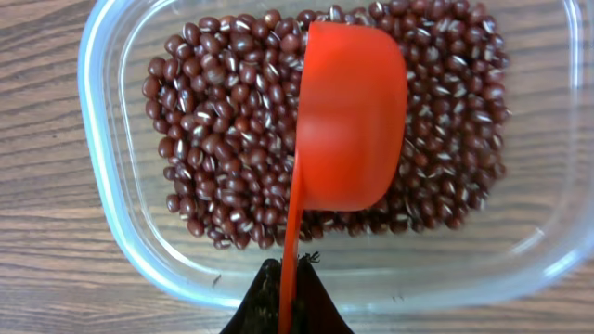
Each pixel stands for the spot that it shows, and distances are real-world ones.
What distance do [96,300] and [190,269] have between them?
0.075 meters

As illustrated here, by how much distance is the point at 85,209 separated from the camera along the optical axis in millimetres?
188

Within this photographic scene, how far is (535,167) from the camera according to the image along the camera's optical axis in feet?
0.497

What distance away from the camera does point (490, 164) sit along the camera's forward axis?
0.124 m

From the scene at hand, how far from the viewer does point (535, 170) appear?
0.498 feet

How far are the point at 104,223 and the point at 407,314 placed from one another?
0.629ft

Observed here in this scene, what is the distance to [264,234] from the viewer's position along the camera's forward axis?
130mm

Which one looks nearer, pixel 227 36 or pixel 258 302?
pixel 258 302

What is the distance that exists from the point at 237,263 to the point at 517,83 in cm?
17.8

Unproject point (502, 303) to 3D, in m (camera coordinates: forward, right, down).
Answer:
(0.164, 0.115, 0.076)

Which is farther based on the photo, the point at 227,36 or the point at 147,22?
the point at 147,22

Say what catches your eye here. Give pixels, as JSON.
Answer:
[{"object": "tub", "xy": [102, 139]}, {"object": "red scoop", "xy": [353, 117]}]

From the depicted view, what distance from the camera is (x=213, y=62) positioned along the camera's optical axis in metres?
0.128

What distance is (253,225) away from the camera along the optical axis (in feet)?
0.425

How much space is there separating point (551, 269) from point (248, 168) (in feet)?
0.551

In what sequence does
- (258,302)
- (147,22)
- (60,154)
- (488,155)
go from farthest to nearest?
(60,154), (147,22), (488,155), (258,302)

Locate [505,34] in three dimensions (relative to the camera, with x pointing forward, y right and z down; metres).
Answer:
(0.144, 0.102, -0.063)

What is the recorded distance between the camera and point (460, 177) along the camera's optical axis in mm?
127
